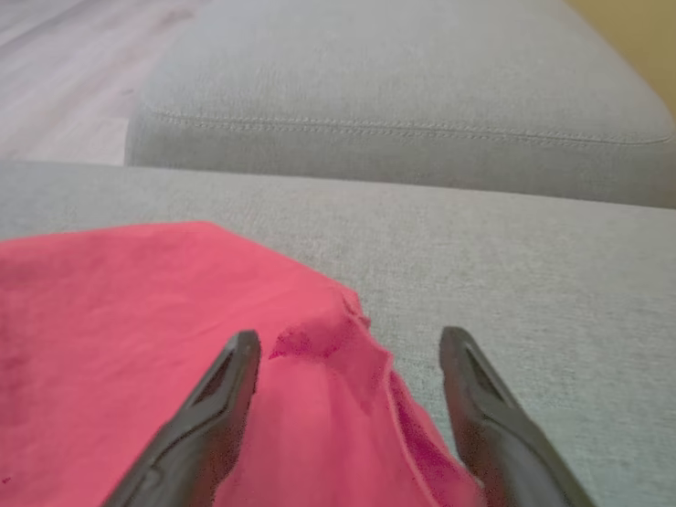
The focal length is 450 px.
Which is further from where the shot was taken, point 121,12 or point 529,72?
point 121,12

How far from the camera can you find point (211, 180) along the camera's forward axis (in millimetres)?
269

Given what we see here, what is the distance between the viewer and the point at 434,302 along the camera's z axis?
0.613 feet

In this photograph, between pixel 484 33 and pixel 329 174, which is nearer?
pixel 329 174

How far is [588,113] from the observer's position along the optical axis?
0.43 metres

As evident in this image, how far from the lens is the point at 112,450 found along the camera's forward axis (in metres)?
0.12

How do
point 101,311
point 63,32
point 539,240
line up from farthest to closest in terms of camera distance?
1. point 63,32
2. point 539,240
3. point 101,311

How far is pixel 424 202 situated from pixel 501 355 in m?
0.12

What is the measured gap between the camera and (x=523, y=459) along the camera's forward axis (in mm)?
68

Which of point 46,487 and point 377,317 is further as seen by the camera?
point 377,317

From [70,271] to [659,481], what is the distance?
8.04 inches

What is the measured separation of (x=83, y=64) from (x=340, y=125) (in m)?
1.30

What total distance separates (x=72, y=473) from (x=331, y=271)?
12.1cm

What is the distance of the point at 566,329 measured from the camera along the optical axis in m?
0.18

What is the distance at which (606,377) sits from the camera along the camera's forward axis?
160 mm

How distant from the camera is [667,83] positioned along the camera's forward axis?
0.53 m

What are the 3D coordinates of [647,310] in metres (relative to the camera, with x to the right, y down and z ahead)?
(0.135, 0.024, 0.192)

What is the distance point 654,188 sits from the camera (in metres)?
0.43

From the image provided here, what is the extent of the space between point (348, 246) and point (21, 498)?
0.15 metres

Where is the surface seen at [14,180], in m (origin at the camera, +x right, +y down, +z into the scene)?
(-0.186, -0.042, 0.263)

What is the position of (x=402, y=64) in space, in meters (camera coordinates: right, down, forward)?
(0.061, -0.179, 0.451)

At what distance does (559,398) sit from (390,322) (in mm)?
66

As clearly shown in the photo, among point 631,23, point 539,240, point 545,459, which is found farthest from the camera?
point 631,23
